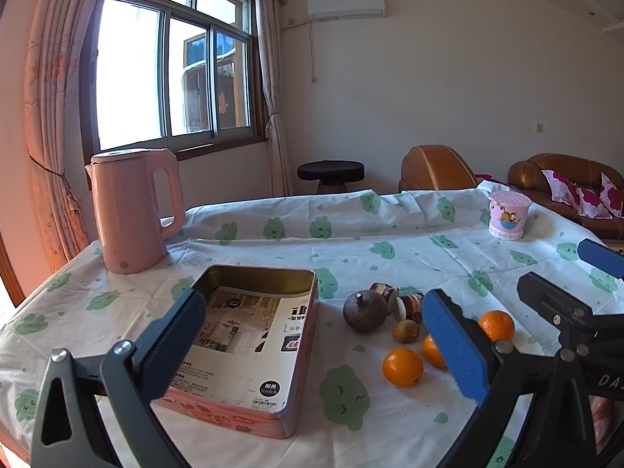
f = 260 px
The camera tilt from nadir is 66°.
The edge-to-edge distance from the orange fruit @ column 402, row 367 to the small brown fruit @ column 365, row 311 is 5 centimetres.
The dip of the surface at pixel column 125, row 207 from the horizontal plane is 88°.
